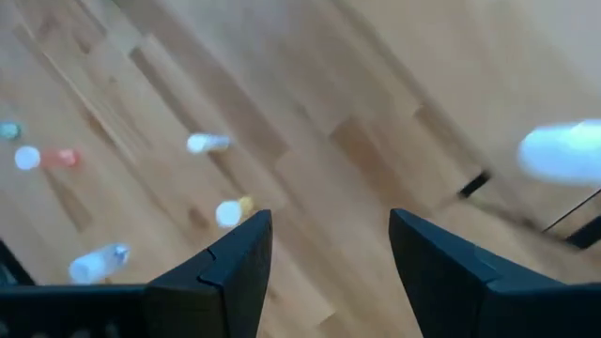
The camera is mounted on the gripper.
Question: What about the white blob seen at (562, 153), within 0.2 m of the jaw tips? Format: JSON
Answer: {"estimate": true}

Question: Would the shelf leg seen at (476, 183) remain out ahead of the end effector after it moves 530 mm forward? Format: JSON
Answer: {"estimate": false}

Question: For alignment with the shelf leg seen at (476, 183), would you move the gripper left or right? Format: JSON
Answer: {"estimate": "right"}

